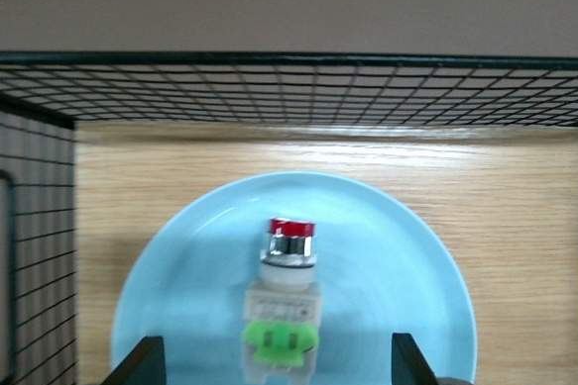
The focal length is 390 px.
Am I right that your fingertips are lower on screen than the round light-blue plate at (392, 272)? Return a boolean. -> True.
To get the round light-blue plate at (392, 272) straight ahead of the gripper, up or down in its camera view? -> In my own camera frame, to point at the round light-blue plate at (392, 272) I have to go up.
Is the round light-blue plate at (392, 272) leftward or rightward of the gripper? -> In the photo, the round light-blue plate at (392, 272) is found to the right of the gripper.
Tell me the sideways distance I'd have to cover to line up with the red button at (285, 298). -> Centering the tool tip on the red button at (285, 298) calls for a sideways translation of 0.001 m right.
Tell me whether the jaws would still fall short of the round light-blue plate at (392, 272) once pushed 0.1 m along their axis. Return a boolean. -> false
